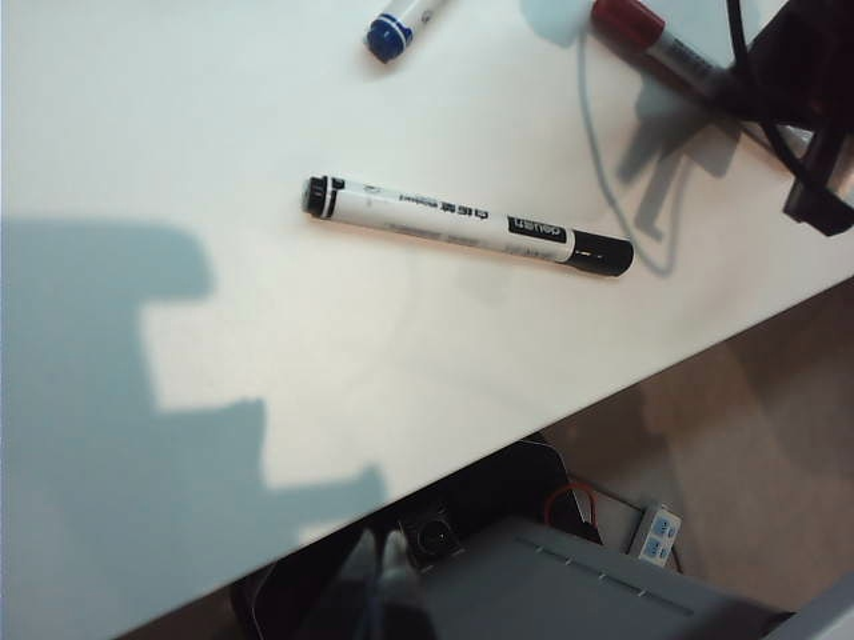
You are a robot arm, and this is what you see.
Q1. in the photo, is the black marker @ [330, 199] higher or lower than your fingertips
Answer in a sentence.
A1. The black marker @ [330, 199] is higher in the photo.

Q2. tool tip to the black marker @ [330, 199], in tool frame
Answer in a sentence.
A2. The move that takes the tool tip to the black marker @ [330, 199], in its own frame, is 1.3 in to the left, 0.4 in up and 6.0 in forward.

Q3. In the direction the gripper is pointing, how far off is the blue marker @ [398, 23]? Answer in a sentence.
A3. In the pointing direction, the distance still to close between the jaws and the blue marker @ [398, 23] is 7.7 in.

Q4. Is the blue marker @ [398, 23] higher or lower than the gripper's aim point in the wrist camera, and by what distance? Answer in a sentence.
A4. According to the wrist camera, the blue marker @ [398, 23] sits relative to the claw's center line at 2.6 in up.

